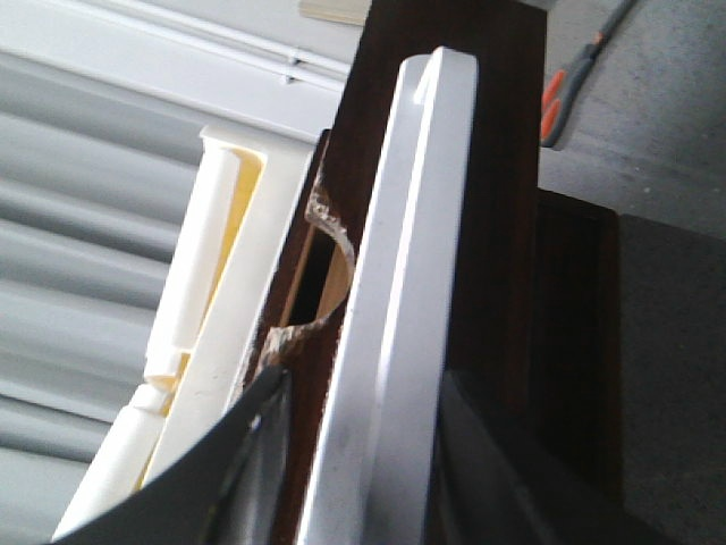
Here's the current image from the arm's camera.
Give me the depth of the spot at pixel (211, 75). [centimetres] 103.7
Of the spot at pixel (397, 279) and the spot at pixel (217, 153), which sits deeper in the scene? spot at pixel (217, 153)
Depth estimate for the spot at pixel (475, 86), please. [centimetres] 13.9
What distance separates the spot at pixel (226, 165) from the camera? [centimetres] 34.7
